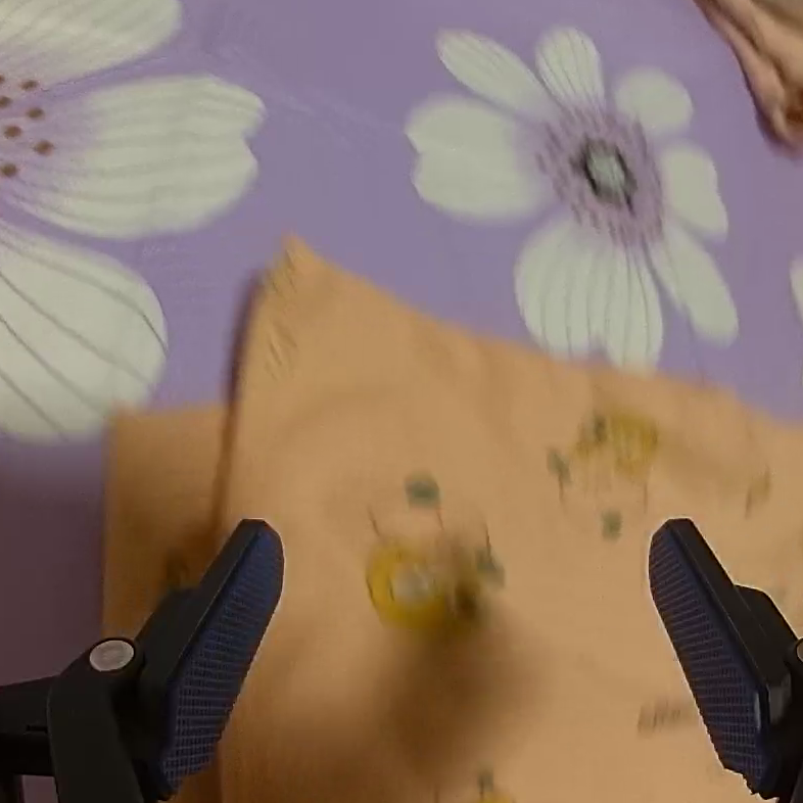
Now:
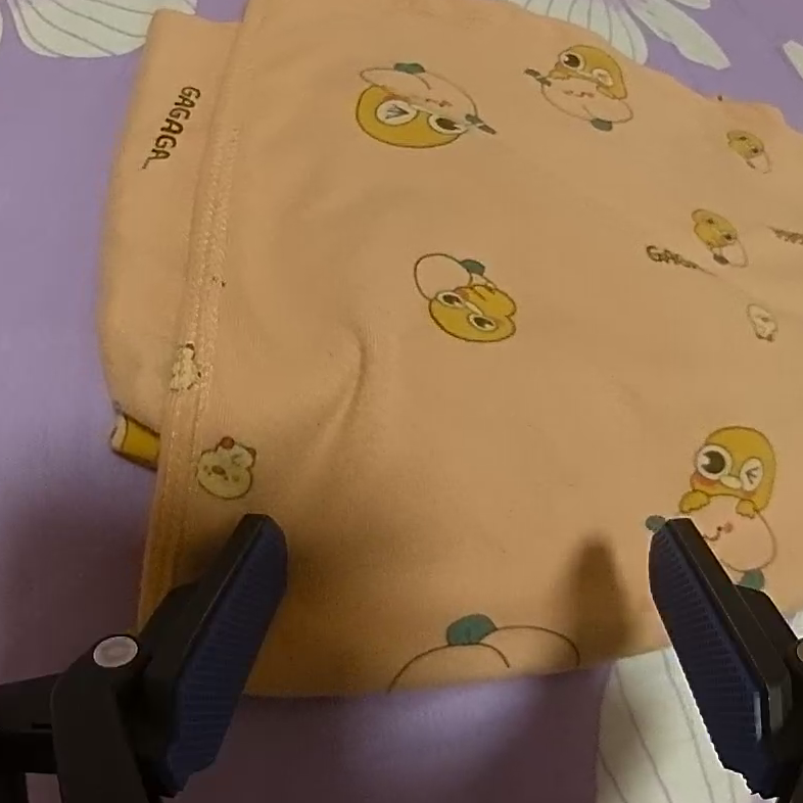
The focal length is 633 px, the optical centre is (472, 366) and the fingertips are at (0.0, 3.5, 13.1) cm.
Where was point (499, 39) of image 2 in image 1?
[527, 409]
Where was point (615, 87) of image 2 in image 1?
[637, 463]
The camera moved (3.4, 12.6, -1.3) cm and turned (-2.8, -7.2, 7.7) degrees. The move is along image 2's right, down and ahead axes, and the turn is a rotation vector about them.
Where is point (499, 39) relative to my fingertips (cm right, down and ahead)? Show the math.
Same point in image 1: (527, 409)
Lens distortion: too large to triangulate
Estimated depth ≈ 22.0 cm
Right of the camera ≈ 1.0 cm
Down from the camera ≈ -12.6 cm
From the fingertips = (right, down, depth) - fingertips = (1.0, -12.6, 22.0) - (0.0, 3.5, 13.1) = (1.0, -16.1, 8.9) cm
If I closed now, would that point be between the fingertips? no
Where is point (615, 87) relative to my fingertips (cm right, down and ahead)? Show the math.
Same point in image 1: (637, 463)
Lens distortion: too large to triangulate
Estimated depth ≈ 23.6 cm
Right of the camera ≈ 5.8 cm
Down from the camera ≈ -11.4 cm
From the fingertips = (right, down, depth) - fingertips = (5.8, -11.4, 23.6) - (0.0, 3.5, 13.1) = (5.8, -14.9, 10.5) cm
If I closed now, would that point be between the fingertips? no
